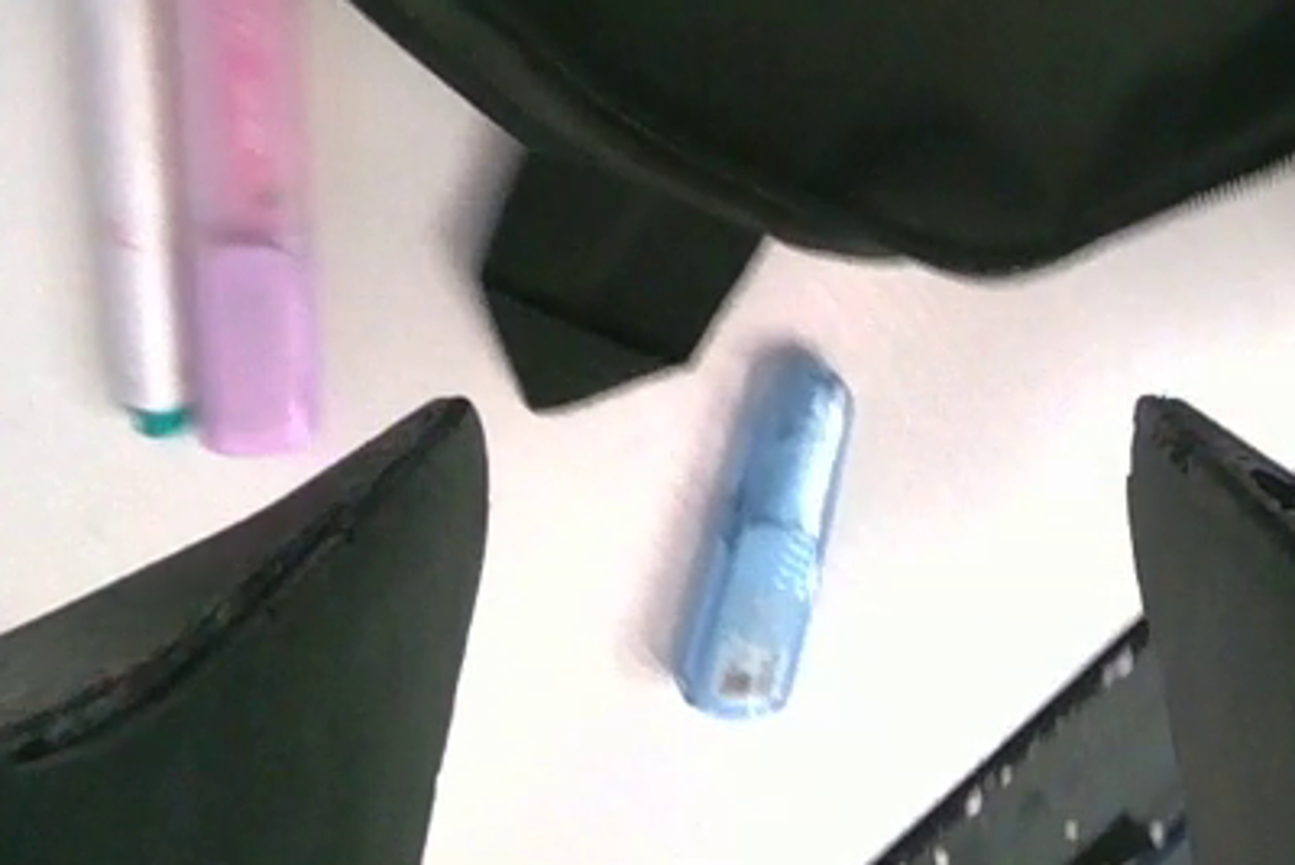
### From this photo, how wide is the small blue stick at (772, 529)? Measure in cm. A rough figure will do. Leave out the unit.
3

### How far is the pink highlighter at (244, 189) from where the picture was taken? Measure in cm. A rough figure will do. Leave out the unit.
26

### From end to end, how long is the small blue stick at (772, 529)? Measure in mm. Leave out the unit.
88

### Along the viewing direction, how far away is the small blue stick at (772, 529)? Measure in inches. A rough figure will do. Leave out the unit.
13

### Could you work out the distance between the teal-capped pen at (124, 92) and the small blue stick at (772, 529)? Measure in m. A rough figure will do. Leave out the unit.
0.16

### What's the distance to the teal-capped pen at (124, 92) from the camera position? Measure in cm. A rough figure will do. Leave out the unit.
26

